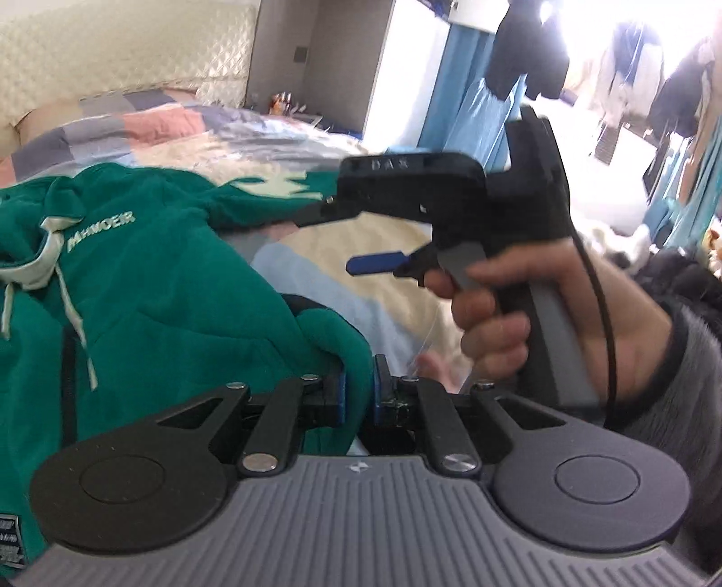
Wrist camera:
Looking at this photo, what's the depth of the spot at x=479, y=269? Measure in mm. Its depth is about 170 mm.
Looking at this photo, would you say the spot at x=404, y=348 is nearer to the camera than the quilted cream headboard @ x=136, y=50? Yep.
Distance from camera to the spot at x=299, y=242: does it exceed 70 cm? Nope.
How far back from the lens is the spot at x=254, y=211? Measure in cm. I'd say 50.9 cm.
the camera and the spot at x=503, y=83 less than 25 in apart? Nope.
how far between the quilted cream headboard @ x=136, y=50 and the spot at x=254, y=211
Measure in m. Around 0.970 m, point to point.
